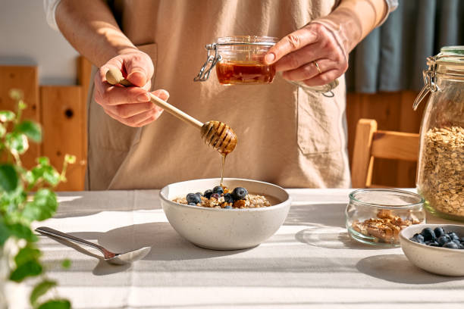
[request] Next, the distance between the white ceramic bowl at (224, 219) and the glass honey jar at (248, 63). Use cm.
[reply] 24
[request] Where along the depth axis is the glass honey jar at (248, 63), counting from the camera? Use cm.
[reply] 99
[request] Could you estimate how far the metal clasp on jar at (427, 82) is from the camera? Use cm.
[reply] 98
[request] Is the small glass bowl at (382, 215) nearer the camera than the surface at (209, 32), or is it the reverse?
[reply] small glass bowl at (382, 215)
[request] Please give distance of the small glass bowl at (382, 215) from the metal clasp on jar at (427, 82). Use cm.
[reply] 19
